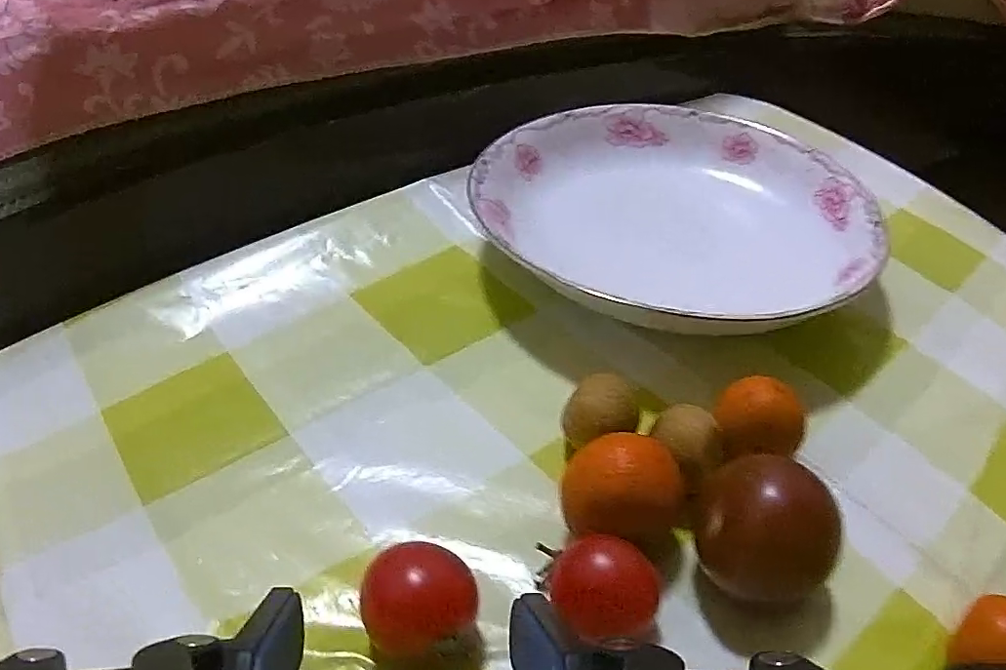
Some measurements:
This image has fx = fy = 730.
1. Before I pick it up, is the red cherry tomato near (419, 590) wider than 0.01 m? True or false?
true
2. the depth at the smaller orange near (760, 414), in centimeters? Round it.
That's 20 cm.
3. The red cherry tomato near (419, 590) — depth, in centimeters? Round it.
Roughly 17 cm from the viewpoint.
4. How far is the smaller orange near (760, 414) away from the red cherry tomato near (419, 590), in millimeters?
Roughly 116 mm in a straight line.
